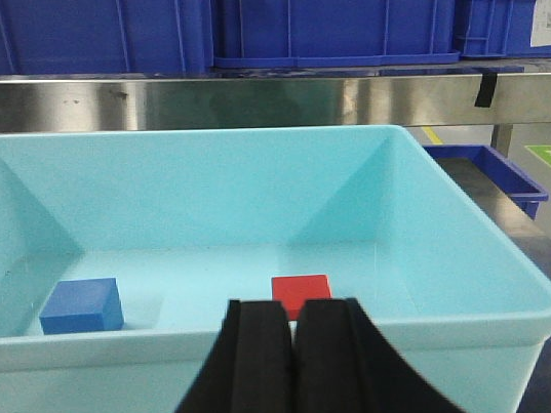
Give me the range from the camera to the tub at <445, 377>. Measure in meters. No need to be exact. Maybe 0.20 meters.
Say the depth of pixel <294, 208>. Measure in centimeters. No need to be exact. Somewhere near 41 centimeters.
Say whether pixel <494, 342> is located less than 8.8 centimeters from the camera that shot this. no
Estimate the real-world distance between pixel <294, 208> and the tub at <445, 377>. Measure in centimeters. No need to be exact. Close to 23 centimeters.
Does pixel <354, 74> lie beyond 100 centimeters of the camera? no
